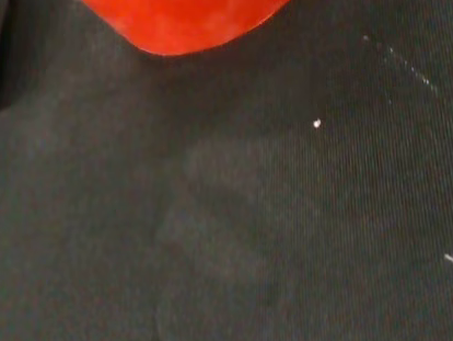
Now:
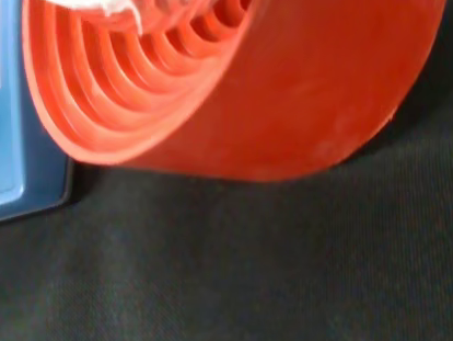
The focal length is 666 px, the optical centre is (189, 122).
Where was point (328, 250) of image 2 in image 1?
[182, 127]
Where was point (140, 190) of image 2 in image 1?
[45, 96]
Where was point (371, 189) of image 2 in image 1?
[214, 80]
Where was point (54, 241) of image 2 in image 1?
out of view
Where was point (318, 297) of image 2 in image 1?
[173, 162]
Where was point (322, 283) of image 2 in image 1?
[176, 151]
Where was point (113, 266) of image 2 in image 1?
[24, 158]
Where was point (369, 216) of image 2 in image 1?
[211, 100]
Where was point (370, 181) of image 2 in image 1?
[213, 74]
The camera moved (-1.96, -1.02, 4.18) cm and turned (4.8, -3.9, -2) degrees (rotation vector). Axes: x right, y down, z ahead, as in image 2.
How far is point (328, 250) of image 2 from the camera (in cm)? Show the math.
Same point in image 1: (182, 127)
Lens distortion: small
Without the rotation = (182, 127) rotated by (-4.8, 3.9, 2) degrees = (226, 184)
Shift in x = 226 − 328 = -102 px
Pixels from centre = 226 − 189 = 37 px
Depth = (focal length × move right − pixels from centre × move ahead) ÷ shift = (666 × (-1.96) − 37 × 4.18) ÷ (-102) = (-1305.36 − 154.66) ÷ (-102) = -1460.02 ÷ (-102) = 14.3 cm
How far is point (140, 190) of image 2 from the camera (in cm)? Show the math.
Same point in image 1: (45, 96)
Lens distortion: small
Without the rotation = (45, 96) rotated by (-4.8, 3.9, 2) degrees = (92, 148)
Shift in x = 92 − 140 = -48 px
Pixels from centre = 92 − 189 = -97 px
Depth = (focal length × move right − pixels from centre × move ahead) ÷ shift = (666 × (-1.96) − (-97) × 4.18) ÷ (-48) = (-1305.36 − (-405.46)) ÷ (-48) = -899.9 ÷ (-48) = 18.7 cm
